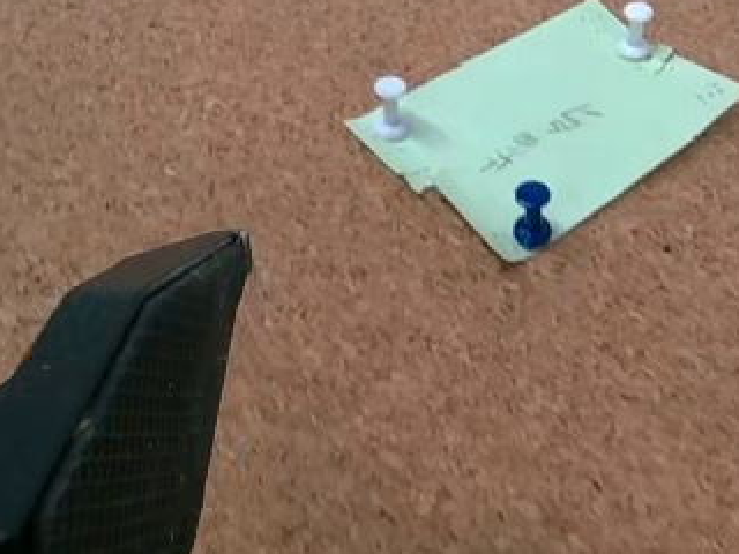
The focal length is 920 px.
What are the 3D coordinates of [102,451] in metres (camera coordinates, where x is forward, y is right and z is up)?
(0.070, -0.019, -0.013)

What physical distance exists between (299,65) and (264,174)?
0.111 ft

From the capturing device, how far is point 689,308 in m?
0.167

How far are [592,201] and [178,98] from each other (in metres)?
0.092

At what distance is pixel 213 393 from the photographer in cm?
9.8

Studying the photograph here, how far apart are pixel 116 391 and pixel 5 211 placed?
0.123 metres

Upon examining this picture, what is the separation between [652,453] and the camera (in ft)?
0.492

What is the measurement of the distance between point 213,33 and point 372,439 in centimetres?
11.0

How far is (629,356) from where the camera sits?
161 mm

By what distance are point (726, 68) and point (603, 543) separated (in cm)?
12.2

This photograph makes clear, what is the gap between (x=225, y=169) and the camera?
0.188 meters

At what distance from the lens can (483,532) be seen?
14.3 cm

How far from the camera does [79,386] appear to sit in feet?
0.236

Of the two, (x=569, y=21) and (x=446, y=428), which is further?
(x=569, y=21)

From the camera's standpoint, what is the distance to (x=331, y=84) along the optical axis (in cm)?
20.3

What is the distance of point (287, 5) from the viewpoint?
0.220 metres

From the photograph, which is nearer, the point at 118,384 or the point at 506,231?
the point at 118,384

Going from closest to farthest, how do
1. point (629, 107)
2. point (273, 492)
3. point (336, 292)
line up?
point (273, 492) → point (336, 292) → point (629, 107)

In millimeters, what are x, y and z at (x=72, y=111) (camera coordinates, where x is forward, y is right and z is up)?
(198, -63, 36)

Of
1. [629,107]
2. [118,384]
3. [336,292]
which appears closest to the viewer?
[118,384]

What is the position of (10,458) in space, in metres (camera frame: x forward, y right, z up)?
(0.066, -0.024, -0.012)

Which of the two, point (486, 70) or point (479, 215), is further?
point (486, 70)

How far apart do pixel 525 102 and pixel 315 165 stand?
0.049 meters
